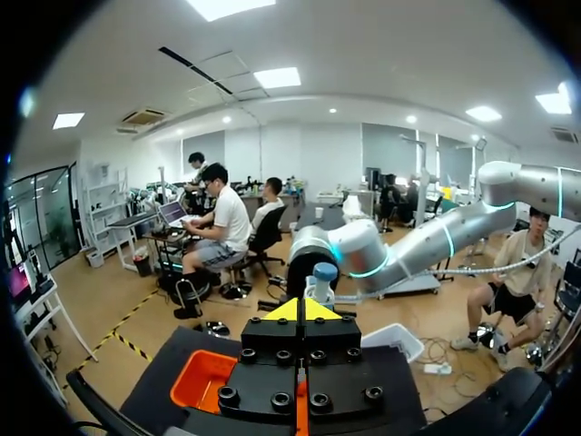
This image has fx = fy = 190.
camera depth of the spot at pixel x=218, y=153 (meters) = 4.85
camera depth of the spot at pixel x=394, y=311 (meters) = 1.53
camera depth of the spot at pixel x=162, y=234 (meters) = 1.46
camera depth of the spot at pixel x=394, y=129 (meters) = 4.31
